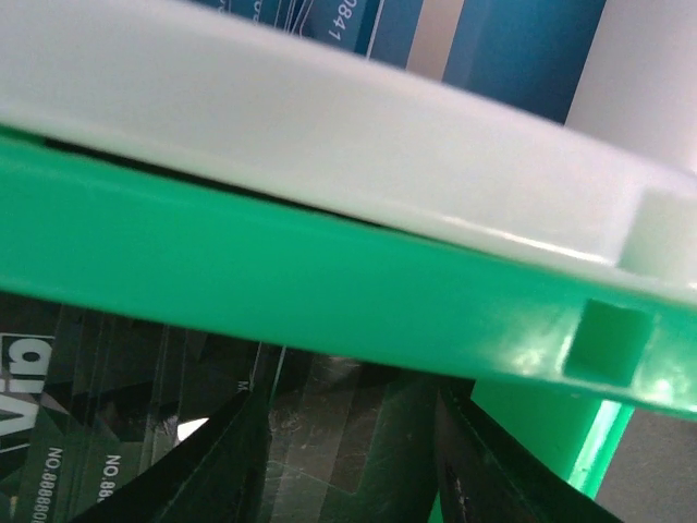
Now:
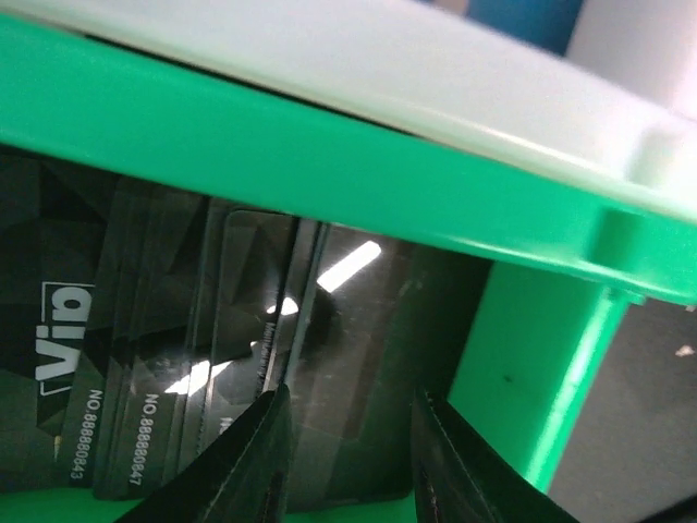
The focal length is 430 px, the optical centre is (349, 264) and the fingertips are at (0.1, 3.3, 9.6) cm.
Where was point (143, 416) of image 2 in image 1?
[103, 479]
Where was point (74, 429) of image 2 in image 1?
[32, 489]
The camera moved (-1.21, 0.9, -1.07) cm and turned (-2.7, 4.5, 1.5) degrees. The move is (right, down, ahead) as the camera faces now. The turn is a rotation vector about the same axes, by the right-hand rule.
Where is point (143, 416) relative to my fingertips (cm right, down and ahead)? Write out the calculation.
Same point in image 1: (103, 479)
Lens distortion: small
Without the rotation = (103, 479) rotated by (2.7, -4.5, -1.5) degrees = (68, 471)
Shift in x = 68 - 143 = -75 px
Pixels from centre = 68 - 349 = -281 px
Depth = (focal length × move right - pixels from centre × move ahead) / shift = (430 × (-1.21) - (-281) × (-1.07)) / (-75) = (-520.3 - 300.67) / (-75) = -820.97 / (-75) = 10.9 cm
Right of the camera = (x - centre x) × depth / focal length = (143 - 349) × 10.9 / 430 = -5.2 cm
Down from the camera = (y - centre y) × depth / focal length = (416 - 264) × 10.9 / 430 = 3.9 cm
Offset = (right, down, depth) - fingertips = (-5.2, 3.9, 10.9) - (0.1, 3.3, 9.6) = (-5.3, 0.6, 1.3) cm
Between the fingers? no
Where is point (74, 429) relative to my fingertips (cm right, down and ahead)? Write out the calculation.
Same point in image 1: (32, 489)
Lens distortion: small
Without the rotation = (32, 489) rotated by (2.7, -4.5, -1.5) degrees = (-8, 486)
Shift in x = -8 - 74 = -82 px
Pixels from centre = -8 - 349 = -357 px
Depth = (focal length × move right - pixels from centre × move ahead) / shift = (430 × (-1.21) - (-357) × (-1.07)) / (-82) = (-520.3 - 381.99) / (-82) = -902.29 / (-82) = 11.0 cm
Right of the camera = (x - centre x) × depth / focal length = (74 - 349) × 11.0 / 430 = -7.0 cm
Down from the camera = (y - centre y) × depth / focal length = (429 - 264) × 11.0 / 430 = 4.2 cm
Offset = (right, down, depth) - fingertips = (-7.0, 4.2, 11.0) - (0.1, 3.3, 9.6) = (-7.1, 0.9, 1.4) cm
Between the fingers? no
